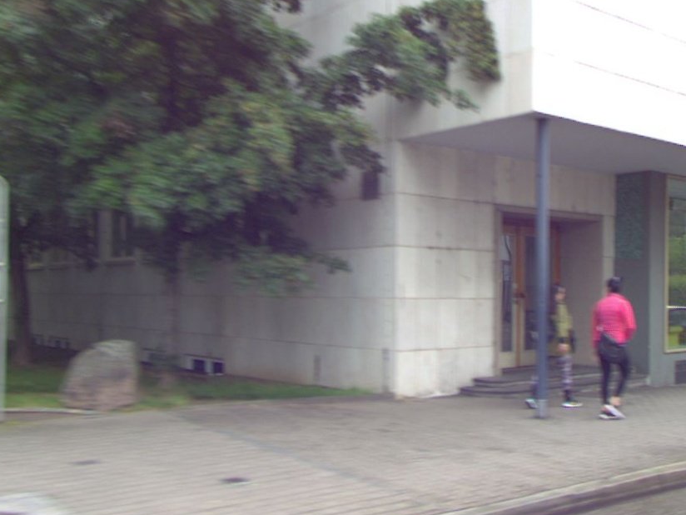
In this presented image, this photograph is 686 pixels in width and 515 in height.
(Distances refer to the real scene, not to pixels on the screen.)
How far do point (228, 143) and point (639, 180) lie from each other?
26.7 feet

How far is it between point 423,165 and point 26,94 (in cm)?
519

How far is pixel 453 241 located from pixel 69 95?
5.51 meters

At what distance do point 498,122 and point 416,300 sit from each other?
105 inches

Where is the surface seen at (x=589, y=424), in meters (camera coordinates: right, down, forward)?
(2.77, 1.80, 9.09)

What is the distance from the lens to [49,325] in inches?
893

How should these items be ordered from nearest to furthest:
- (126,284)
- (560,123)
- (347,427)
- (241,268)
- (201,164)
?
(347,427), (201,164), (241,268), (560,123), (126,284)

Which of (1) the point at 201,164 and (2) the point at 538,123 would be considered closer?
(1) the point at 201,164

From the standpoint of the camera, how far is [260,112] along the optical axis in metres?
9.10

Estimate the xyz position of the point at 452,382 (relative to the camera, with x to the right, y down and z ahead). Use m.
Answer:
(1.60, 1.75, 11.93)

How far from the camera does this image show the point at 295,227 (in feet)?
36.6

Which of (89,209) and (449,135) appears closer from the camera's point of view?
(89,209)

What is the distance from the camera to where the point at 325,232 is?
12.8 m

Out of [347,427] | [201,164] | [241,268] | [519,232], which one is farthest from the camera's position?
[519,232]

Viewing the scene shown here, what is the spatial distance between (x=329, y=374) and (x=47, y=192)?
4714 mm

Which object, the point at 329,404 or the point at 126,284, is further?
the point at 126,284

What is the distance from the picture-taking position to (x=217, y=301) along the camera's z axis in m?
15.4

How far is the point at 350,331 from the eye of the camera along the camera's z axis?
40.1ft

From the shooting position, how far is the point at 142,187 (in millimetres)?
8747

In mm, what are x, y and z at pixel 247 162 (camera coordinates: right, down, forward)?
(-989, -959, 8760)

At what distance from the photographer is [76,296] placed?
21.1 m

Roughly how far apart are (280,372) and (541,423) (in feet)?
18.5

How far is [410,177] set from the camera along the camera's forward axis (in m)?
11.5
